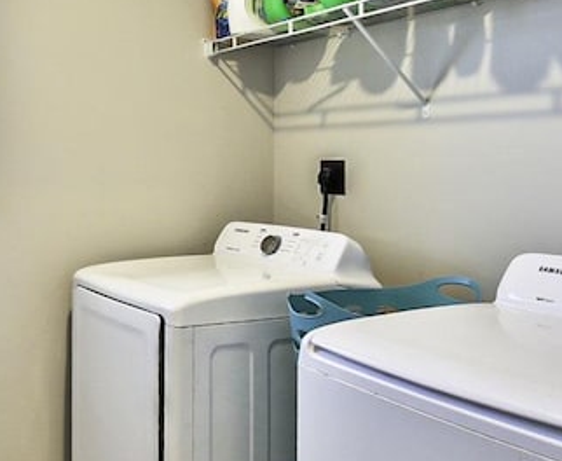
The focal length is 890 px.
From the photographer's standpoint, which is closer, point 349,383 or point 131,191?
point 349,383

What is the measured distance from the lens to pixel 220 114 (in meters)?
3.00

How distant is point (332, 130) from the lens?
2792mm

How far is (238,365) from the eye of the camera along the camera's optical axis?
213cm

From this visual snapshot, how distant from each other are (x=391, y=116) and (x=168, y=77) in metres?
0.78

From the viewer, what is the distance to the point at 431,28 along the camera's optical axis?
2.40m

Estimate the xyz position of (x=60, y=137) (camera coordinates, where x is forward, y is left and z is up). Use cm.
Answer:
(270, 68, 29)

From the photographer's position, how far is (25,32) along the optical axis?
2.64 meters

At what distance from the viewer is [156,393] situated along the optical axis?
6.96ft

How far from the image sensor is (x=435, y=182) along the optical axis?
2394 millimetres

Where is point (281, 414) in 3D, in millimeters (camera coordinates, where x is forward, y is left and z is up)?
(2186, -2, -454)

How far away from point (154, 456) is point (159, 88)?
1.26 meters

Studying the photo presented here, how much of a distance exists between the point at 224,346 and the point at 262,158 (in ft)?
3.65

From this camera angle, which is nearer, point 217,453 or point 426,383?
point 426,383

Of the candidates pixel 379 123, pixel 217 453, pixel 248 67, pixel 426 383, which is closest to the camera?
pixel 426 383

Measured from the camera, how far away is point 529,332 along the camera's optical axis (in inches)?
62.7

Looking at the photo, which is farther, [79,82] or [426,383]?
[79,82]

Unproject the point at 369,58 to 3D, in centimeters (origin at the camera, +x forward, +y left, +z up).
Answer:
(262, -24, 49)

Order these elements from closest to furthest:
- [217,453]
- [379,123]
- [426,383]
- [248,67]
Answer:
[426,383]
[217,453]
[379,123]
[248,67]

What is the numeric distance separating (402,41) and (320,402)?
128cm

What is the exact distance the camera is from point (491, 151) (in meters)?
2.24

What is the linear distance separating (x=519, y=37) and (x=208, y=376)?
1065mm

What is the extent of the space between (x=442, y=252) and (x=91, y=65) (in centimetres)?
121
